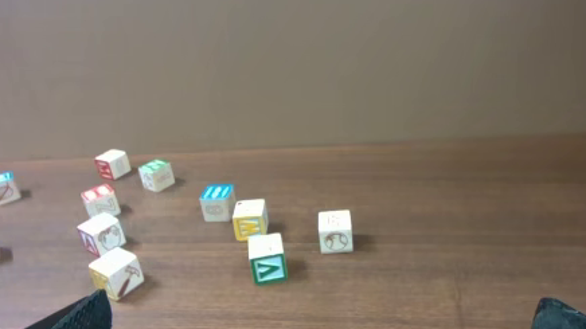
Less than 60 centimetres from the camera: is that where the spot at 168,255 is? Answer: Yes.
